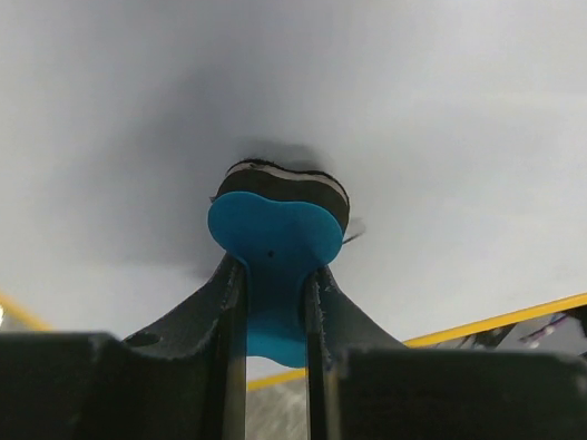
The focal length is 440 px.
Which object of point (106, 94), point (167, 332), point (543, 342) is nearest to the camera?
point (167, 332)

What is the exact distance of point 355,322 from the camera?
89mm

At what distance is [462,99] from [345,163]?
38 millimetres

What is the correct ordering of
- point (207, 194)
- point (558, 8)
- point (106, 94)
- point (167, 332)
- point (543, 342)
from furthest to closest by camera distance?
point (543, 342) → point (207, 194) → point (106, 94) → point (558, 8) → point (167, 332)

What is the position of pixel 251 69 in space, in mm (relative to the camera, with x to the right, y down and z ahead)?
(-11, -40, 116)

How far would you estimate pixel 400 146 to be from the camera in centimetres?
13.0

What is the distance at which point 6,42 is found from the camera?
12.3cm

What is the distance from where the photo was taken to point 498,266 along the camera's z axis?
0.172 metres

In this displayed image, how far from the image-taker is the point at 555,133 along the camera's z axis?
0.130 meters

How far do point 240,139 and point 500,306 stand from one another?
135 mm

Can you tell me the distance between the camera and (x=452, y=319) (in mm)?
195

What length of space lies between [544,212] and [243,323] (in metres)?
0.121

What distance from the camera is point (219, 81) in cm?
12.1

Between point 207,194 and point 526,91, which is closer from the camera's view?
point 526,91

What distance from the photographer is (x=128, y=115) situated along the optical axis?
13.6 cm

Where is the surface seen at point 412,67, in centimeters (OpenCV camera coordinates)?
(3.2, -4.0, 11.4)

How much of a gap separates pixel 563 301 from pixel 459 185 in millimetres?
87

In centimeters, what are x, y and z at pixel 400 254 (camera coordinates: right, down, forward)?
(4.1, 1.3, 16.8)

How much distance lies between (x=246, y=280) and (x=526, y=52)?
3.79 inches

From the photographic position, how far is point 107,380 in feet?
0.111

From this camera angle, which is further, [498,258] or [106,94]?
[498,258]

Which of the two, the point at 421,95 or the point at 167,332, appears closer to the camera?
the point at 167,332

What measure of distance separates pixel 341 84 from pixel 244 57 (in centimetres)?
2.7
